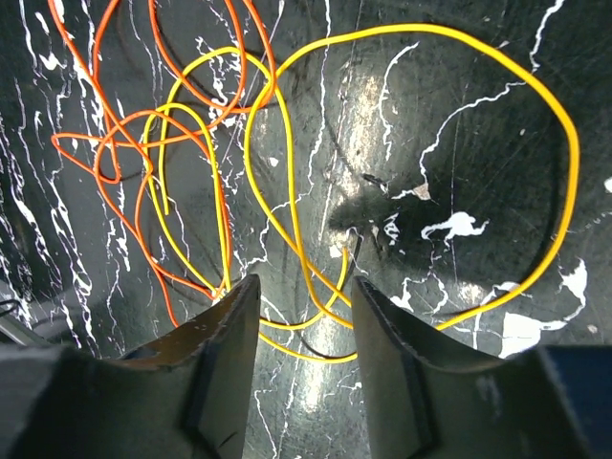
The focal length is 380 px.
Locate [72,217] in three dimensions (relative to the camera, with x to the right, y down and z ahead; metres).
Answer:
(-0.178, -0.012, 0.277)

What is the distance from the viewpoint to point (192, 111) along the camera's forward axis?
0.17 meters

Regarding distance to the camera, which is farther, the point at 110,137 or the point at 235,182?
the point at 110,137

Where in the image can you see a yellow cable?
(421, 27)

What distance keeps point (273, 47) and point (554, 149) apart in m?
0.11

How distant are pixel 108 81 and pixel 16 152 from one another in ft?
0.46

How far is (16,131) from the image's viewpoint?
27.0cm

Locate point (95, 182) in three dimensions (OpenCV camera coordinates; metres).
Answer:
(-0.141, -0.034, 0.244)

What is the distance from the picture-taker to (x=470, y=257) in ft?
0.46

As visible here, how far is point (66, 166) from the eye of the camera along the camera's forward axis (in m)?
0.25

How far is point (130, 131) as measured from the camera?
0.21m

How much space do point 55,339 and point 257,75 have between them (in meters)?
0.39

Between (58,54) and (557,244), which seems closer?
(557,244)

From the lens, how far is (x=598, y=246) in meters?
0.12

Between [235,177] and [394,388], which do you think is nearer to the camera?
[394,388]

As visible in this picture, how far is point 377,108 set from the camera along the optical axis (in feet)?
0.45

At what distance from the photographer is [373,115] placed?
0.452 feet

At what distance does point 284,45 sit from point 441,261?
10.4cm
